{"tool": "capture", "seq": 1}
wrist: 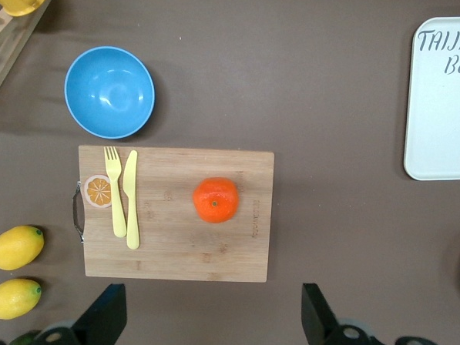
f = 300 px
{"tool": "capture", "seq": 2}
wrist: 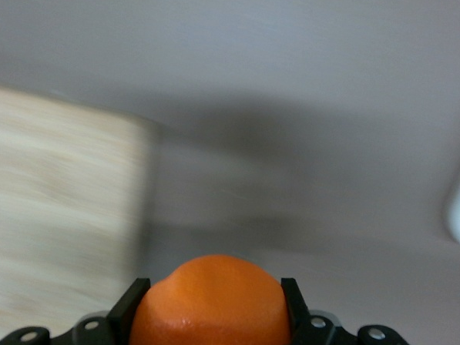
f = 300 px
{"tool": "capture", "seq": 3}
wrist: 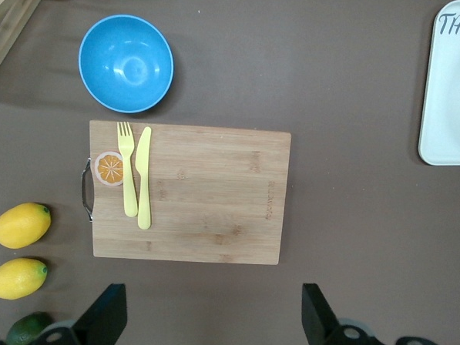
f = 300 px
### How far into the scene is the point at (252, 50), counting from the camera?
approx. 484 mm

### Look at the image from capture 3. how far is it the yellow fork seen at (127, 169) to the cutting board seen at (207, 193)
approx. 137 mm

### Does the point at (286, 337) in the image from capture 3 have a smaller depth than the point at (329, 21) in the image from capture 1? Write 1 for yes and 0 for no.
0

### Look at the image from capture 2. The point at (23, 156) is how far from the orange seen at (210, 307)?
approx. 176 mm

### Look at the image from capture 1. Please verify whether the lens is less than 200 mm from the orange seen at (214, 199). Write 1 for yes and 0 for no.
0

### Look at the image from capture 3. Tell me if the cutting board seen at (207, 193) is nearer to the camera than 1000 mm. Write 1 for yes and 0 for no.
1

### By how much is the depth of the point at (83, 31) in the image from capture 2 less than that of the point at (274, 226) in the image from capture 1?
345 mm

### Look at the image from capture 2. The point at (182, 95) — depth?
approx. 202 mm

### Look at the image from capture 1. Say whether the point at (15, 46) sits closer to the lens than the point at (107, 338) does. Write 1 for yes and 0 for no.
0

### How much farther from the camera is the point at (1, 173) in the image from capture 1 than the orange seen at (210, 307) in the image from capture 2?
411 mm

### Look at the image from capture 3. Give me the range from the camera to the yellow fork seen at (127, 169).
approx. 490 mm

